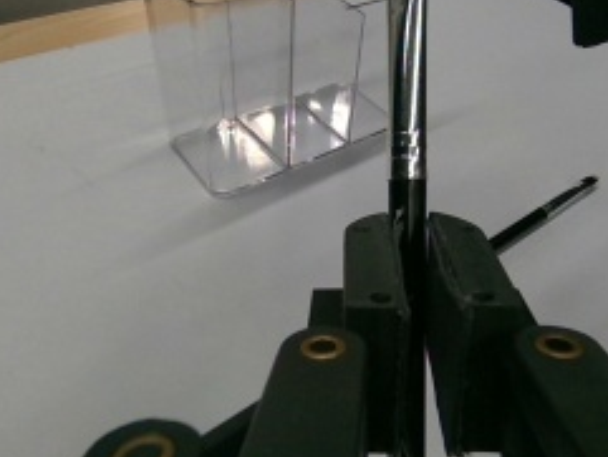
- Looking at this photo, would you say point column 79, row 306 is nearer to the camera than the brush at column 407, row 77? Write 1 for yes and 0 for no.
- 0
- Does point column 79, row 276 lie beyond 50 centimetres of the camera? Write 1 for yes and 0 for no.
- 0
